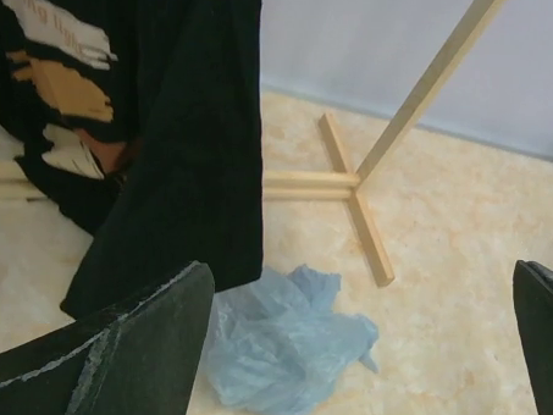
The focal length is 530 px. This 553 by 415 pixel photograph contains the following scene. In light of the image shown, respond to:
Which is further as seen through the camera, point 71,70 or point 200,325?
point 71,70

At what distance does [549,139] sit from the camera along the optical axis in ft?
3.139

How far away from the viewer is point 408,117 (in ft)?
1.893

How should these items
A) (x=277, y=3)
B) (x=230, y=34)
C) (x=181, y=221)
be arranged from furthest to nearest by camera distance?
(x=277, y=3) → (x=181, y=221) → (x=230, y=34)

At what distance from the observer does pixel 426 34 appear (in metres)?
0.762

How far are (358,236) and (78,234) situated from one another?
318mm

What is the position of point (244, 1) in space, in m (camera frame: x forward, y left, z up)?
(0.230, 0.013, 0.088)

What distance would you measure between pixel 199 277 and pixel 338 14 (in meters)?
0.660

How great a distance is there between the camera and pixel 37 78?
0.466 meters

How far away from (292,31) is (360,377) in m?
0.474

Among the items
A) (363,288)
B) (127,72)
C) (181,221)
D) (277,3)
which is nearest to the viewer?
(181,221)

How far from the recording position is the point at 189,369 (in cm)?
13.7

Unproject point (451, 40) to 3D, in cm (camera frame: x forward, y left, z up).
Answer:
(50.6, -17.5, 16.7)

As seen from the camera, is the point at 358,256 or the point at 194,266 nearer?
the point at 194,266

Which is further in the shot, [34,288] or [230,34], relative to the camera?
[34,288]

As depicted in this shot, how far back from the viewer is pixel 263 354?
1.387ft

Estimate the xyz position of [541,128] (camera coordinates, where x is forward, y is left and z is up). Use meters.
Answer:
(0.930, -0.499, 0.149)

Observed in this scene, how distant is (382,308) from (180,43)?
17.67 inches

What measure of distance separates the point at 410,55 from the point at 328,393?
0.540m

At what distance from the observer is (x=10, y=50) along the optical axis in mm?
480

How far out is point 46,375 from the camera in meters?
0.080

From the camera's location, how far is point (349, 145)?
30.31 inches

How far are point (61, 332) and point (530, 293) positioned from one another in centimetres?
10.4
